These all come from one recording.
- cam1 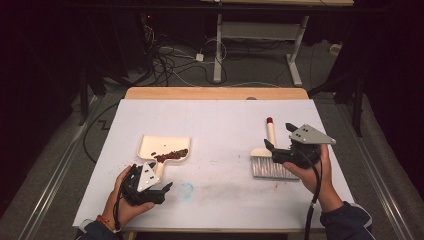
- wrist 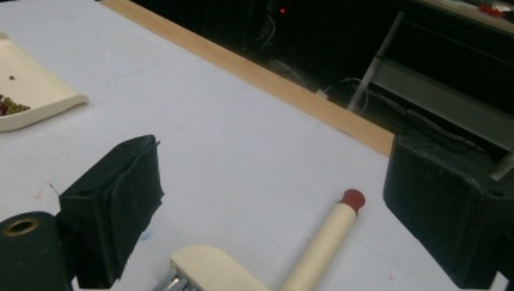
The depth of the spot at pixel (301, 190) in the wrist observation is 31.6 centimetres.
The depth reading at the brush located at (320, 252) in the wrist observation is 24.5 centimetres.
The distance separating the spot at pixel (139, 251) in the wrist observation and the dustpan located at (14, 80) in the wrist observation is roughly 26.4 centimetres.
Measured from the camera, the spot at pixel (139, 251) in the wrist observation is 23.0 centimetres away.
